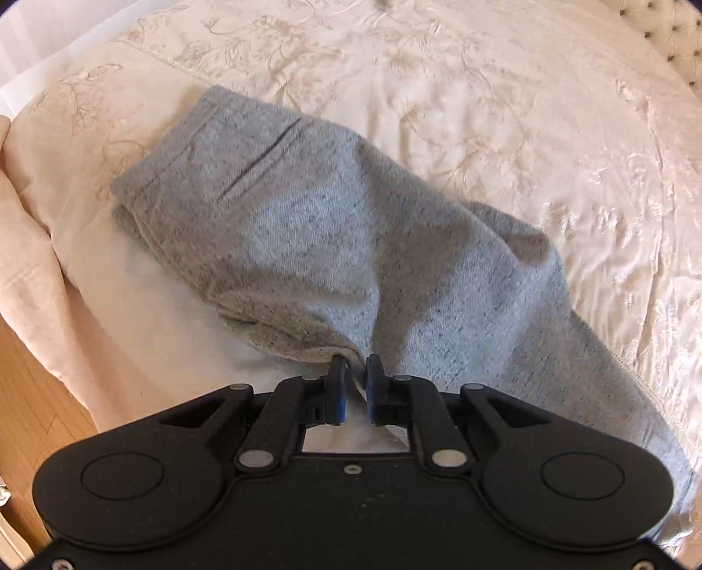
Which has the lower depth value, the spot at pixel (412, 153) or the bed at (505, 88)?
the spot at pixel (412, 153)
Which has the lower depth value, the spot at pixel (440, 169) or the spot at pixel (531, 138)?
the spot at pixel (440, 169)
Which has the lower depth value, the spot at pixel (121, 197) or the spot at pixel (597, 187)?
the spot at pixel (121, 197)
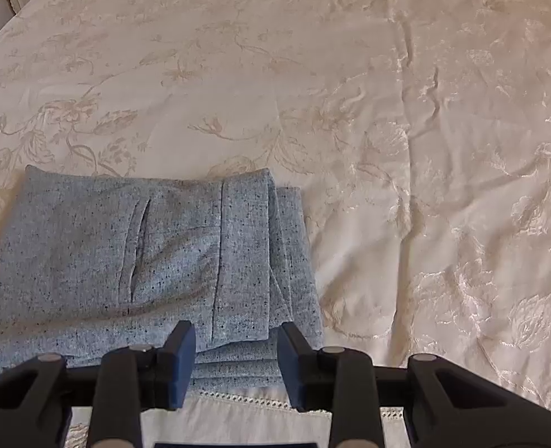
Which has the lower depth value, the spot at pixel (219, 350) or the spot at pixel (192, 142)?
the spot at pixel (219, 350)
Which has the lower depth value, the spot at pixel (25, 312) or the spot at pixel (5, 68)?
the spot at pixel (25, 312)
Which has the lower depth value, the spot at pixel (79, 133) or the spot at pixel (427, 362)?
the spot at pixel (427, 362)
